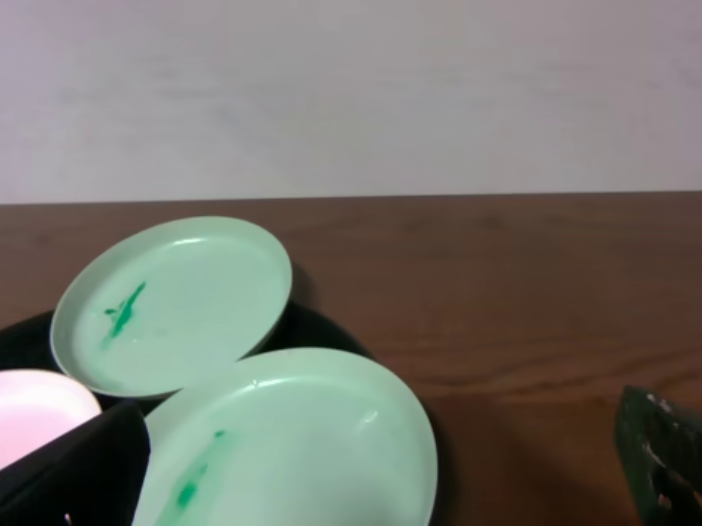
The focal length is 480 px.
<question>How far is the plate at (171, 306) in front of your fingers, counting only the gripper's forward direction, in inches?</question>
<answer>The plate at (171, 306): 10.3 inches.</answer>
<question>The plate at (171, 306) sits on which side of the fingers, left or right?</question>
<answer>Easy: left.</answer>
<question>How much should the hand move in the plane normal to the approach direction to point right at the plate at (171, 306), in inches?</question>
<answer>Move 6.3 inches left and 4.8 inches down.</answer>
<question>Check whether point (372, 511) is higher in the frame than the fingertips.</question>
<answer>No.</answer>
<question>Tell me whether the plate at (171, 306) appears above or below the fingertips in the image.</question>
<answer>The plate at (171, 306) appears above the fingertips in the image.</answer>
